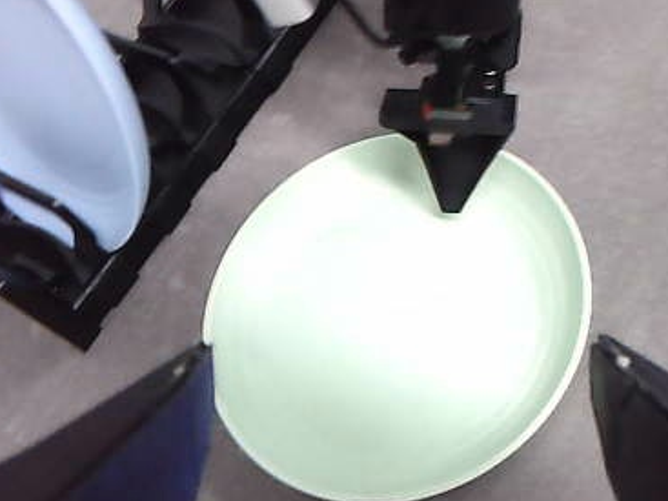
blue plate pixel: <10, 64>
